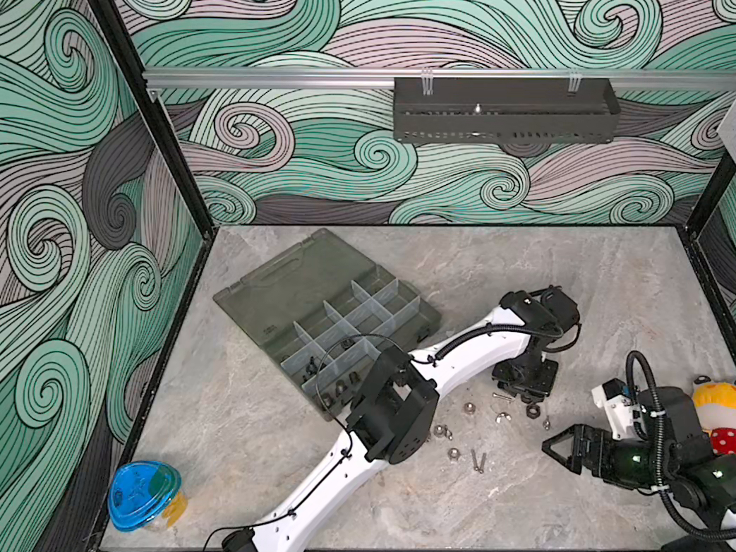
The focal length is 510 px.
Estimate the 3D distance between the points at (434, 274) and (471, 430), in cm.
36.9
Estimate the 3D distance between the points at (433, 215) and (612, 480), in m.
0.733
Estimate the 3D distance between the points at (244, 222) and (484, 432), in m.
0.769
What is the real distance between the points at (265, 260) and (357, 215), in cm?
24.0
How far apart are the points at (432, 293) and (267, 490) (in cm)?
49.4
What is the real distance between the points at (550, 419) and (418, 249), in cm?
48.3
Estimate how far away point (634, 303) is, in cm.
110.0
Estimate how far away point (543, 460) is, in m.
0.877
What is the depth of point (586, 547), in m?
0.792
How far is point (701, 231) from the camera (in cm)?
126.2
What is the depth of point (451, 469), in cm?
86.9
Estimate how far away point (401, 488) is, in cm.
84.7
